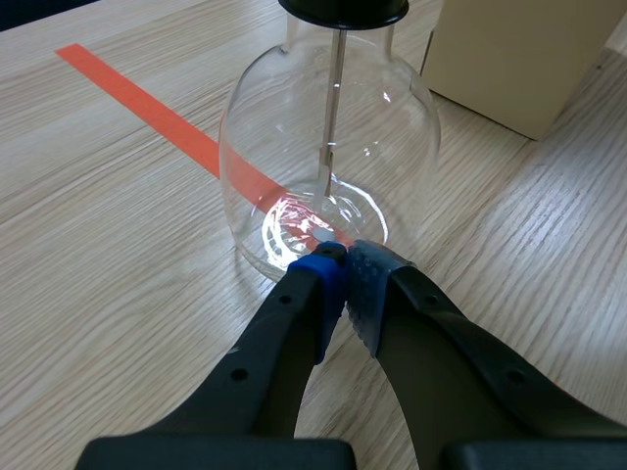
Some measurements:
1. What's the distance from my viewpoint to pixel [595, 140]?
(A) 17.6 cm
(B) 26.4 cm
(B)
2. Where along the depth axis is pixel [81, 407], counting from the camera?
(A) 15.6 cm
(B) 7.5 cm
(A)
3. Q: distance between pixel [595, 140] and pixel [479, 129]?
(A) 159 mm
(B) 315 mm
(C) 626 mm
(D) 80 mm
(D)
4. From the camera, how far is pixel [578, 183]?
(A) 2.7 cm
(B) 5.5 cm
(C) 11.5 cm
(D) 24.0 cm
(D)
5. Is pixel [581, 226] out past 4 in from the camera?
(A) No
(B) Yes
(B)
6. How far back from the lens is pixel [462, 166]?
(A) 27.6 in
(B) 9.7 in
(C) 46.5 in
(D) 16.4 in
(B)
